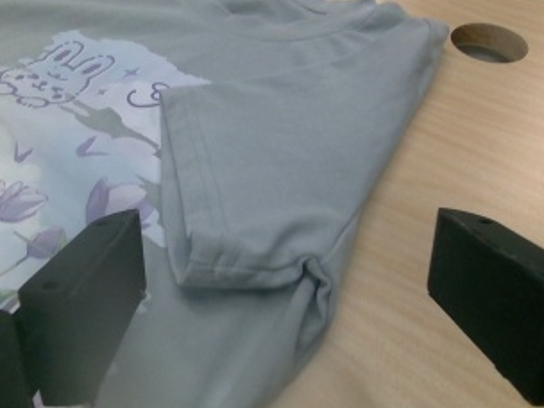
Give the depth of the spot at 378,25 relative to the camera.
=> 0.282 meters.
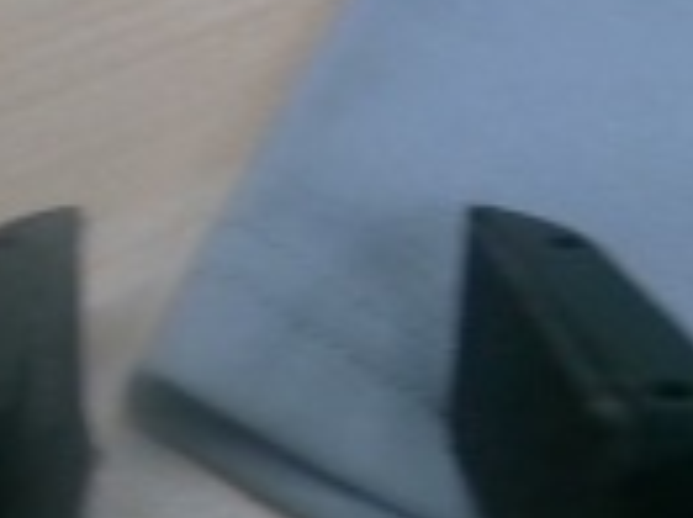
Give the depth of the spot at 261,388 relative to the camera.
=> 0.113 meters.
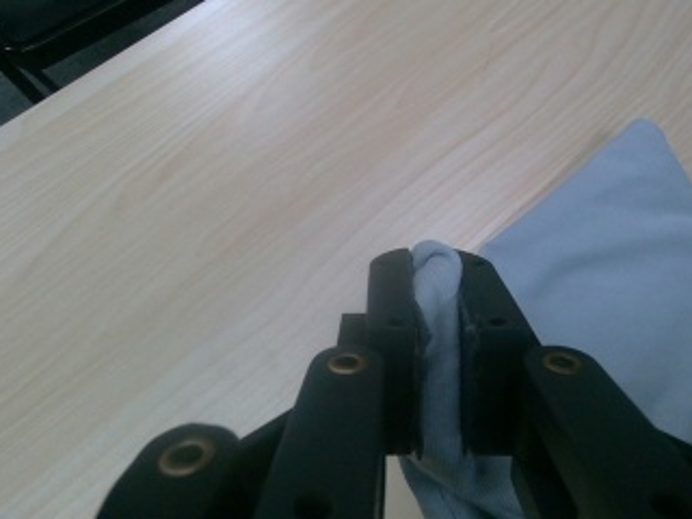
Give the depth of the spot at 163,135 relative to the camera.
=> 0.329 meters.
